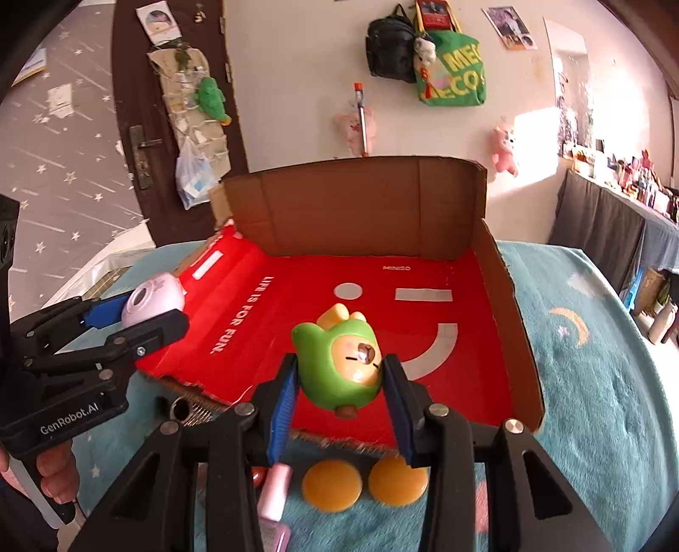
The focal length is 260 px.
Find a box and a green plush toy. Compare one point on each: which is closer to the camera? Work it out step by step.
Box: pixel (420, 209), depth ≈ 29.9 cm
Green plush toy: pixel (338, 351), depth ≈ 10.3 cm
Compare the depths: 10.3 < 29.9
Closer: green plush toy
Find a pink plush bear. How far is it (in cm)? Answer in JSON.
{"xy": [503, 136], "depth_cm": 89.1}
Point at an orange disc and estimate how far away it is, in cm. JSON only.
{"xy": [331, 485], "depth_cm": 13.3}
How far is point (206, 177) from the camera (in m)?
0.905
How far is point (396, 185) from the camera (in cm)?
28.9
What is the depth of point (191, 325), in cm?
27.3
